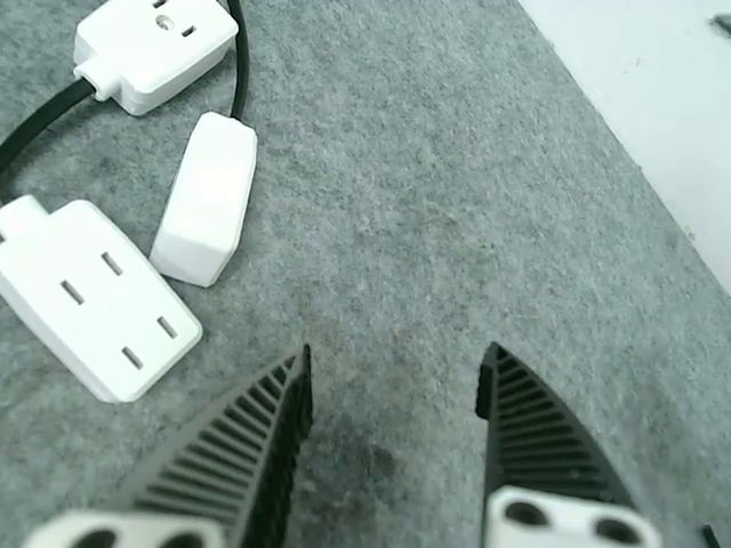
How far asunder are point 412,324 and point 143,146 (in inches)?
4.96

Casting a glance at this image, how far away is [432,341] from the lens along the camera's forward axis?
228 mm

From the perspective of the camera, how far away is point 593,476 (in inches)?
3.26

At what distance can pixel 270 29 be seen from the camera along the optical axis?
0.227 meters

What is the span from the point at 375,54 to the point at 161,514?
242 millimetres

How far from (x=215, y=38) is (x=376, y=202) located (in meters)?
0.093

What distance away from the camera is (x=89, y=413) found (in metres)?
0.143

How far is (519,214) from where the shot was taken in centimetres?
30.0

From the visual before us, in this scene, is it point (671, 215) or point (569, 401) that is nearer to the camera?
point (569, 401)

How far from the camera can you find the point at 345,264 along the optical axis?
0.212 m

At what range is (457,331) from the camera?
23.9 centimetres

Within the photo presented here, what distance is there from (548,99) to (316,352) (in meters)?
0.276

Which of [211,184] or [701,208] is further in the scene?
[701,208]

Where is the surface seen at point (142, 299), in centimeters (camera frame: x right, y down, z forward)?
(-6.0, 0.6, 14.0)

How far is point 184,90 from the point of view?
0.628ft

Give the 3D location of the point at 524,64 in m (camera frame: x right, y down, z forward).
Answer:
(0.113, -0.148, 0.362)

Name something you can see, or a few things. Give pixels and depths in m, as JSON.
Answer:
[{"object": "little white block", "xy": [208, 198], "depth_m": 0.152}, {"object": "square socket", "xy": [150, 47], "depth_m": 0.167}, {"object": "wide socket", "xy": [97, 299], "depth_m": 0.132}]

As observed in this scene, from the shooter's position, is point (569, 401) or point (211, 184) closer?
point (211, 184)
